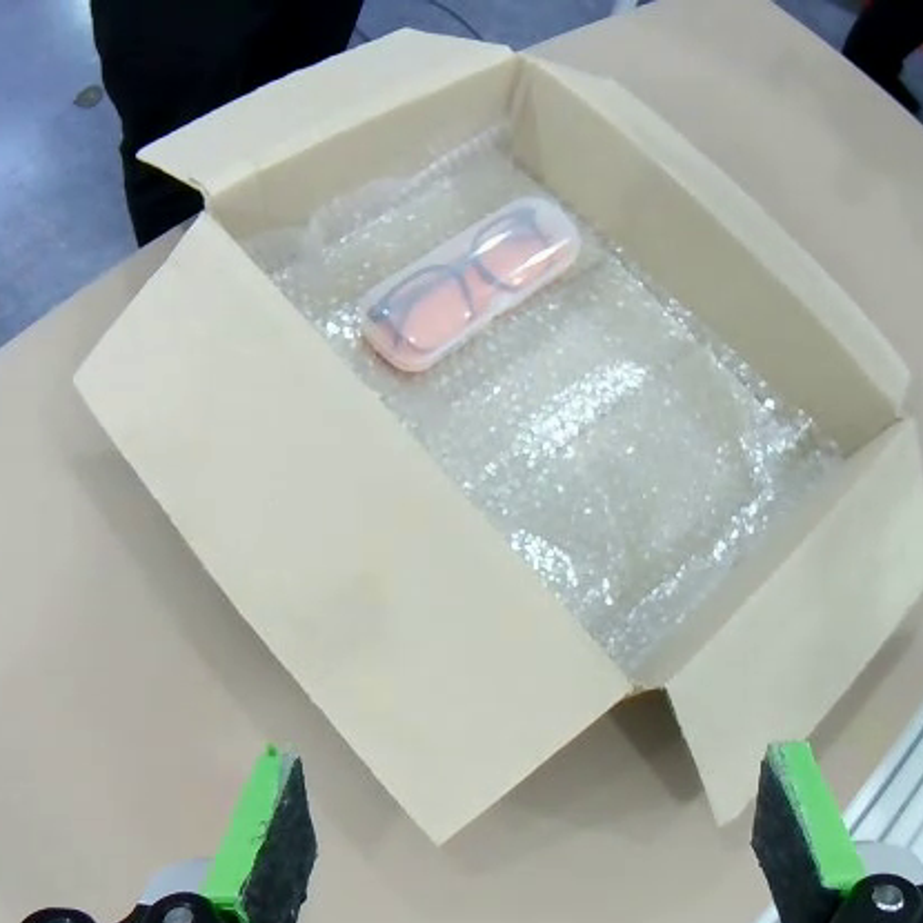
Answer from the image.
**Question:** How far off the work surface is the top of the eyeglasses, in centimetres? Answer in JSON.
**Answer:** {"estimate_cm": 2.9}

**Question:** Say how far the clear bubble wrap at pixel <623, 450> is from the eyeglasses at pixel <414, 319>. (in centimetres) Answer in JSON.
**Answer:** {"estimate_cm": 15.5}

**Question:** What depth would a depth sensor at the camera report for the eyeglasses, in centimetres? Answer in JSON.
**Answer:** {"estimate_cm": 48.6}

